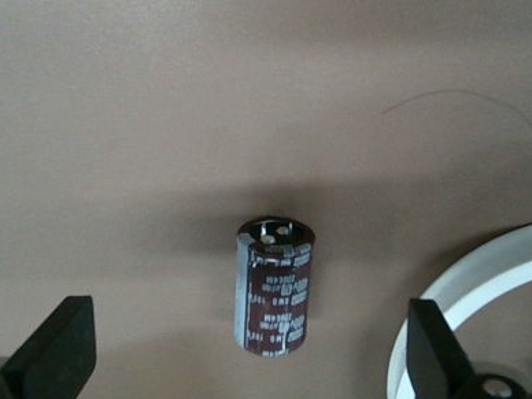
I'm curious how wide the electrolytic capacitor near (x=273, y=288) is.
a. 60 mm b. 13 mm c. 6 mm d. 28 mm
d.
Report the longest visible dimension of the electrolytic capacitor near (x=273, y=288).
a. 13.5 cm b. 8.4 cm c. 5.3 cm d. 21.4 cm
c.
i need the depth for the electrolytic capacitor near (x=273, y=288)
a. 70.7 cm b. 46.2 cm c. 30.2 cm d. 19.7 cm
d.
